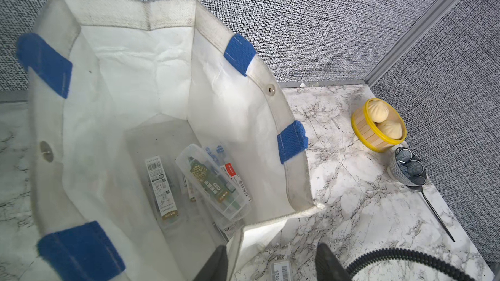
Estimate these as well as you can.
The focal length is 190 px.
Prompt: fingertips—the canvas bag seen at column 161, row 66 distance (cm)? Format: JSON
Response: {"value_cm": 28.1}

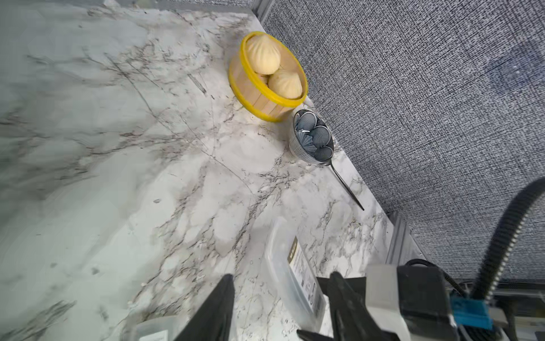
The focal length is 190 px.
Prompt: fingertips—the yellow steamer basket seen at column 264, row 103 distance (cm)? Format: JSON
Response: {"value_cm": 32.5}

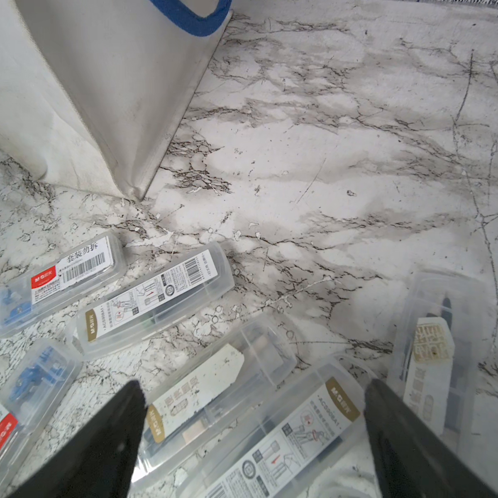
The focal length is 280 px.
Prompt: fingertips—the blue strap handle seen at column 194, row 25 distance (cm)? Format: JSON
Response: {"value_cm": 28.9}

